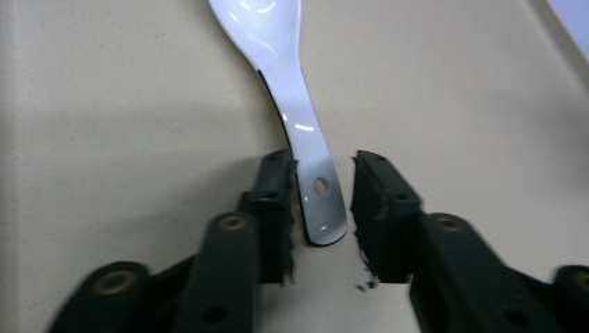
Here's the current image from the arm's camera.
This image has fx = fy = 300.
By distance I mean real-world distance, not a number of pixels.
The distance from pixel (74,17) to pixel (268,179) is 92 mm.
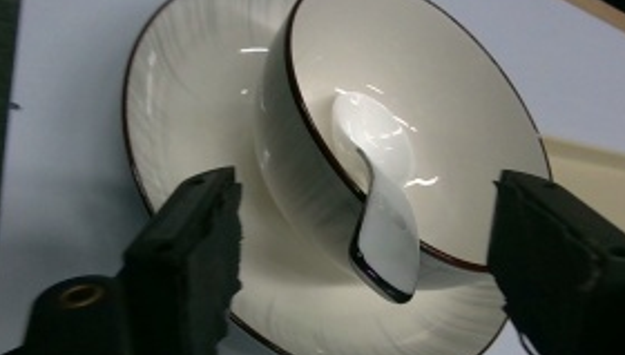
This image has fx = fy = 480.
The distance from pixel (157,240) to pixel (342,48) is 125 mm.
